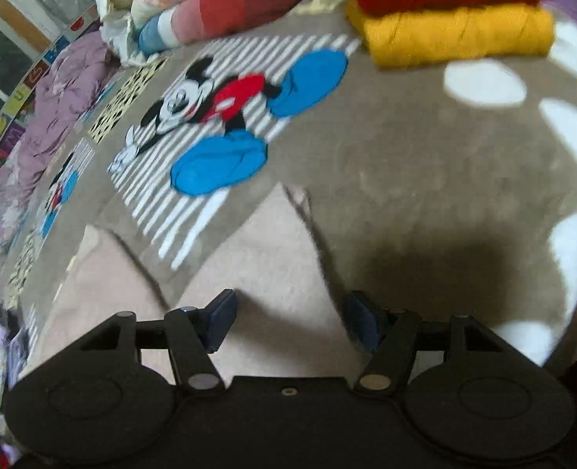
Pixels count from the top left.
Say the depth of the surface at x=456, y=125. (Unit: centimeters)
15.9
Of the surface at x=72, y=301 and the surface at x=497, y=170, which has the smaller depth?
surface at x=497, y=170
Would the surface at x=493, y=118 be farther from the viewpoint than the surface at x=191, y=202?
no
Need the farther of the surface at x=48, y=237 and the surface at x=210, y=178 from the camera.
surface at x=48, y=237
